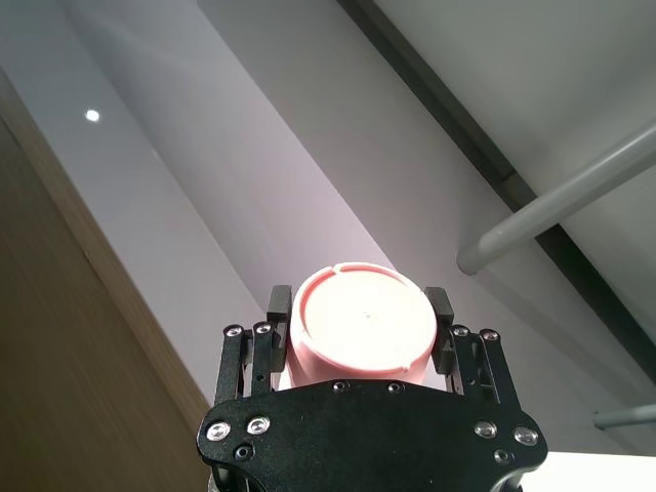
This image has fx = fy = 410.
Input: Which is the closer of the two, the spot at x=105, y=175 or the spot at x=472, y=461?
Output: The spot at x=472, y=461.
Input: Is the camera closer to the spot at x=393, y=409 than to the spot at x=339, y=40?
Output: Yes.
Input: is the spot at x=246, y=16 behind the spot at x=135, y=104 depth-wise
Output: No.
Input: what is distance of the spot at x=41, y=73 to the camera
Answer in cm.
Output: Approx. 118.1 centimetres.
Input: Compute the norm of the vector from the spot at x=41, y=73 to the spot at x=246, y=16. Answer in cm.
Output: Approx. 80.1 centimetres.
